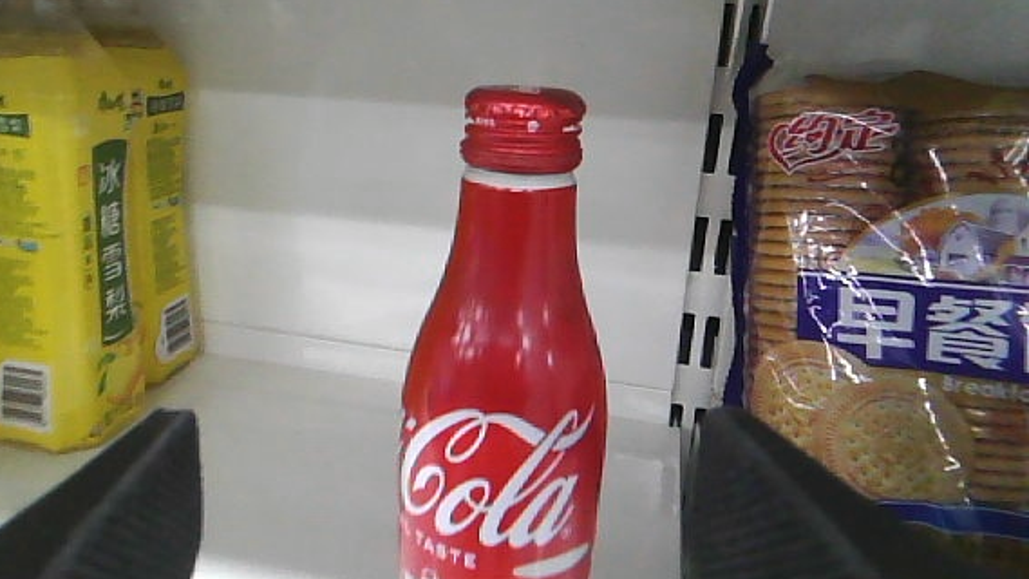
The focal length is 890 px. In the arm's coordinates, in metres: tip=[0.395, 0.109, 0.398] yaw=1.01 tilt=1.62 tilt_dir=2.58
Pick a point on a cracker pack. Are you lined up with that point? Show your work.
Cracker pack: pixel (881, 259)
Where the gripper would land if lowered vertically: below the image
Offset right in the image ≈ 0.161 m
Offset up in the image ≈ 0.204 m
Image right, in the arm's axes = (cos(yaw), sin(yaw)) = (cos(1.01), sin(1.01)) = (0.532, 0.847)
Image up, in the arm's axes = (-sin(yaw), cos(yaw)) = (-0.847, 0.532)
Move = offset right × image right + offset up × image up = 0.161 × (0.532, 0.847) + 0.204 × (-0.847, 0.532) = (-0.087, 0.245) m
Goal = tip + move = (0.395, 0.109) + (-0.087, 0.245) = (0.308, 0.354) m
Distance to move = √((-0.087)² + 0.245²) = 0.260 m
Lined up (within 0.02 m)? 0.260 ≥ 0.02, so no
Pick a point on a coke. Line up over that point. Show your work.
Coke: pixel (505, 395)
Where the gripper would land if lowered vertically: below the image
Offset right in the image ≈ 0.014 m
Offset up in the image ≈ 0.075 m
Image right, in the arm's axes = (cos(yaw), sin(yaw)) = (cos(1.01), sin(1.01)) = (0.532, 0.847)
Image up, in the arm's axes = (-sin(yaw), cos(yaw)) = (-0.847, 0.532)
Move = offset right × image right + offset up × image up = 0.014 × (0.532, 0.847) + 0.075 × (-0.847, 0.532) = (-0.056, 0.052) m
Goal = tip + move = (0.395, 0.109) + (-0.056, 0.052) = (0.339, 0.161) m
Distance to move = √((-0.056)² + 0.052²) = 0.076 m
Lined up to begin with (within 0.02 m)? 0.076 ≥ 0.02, so no
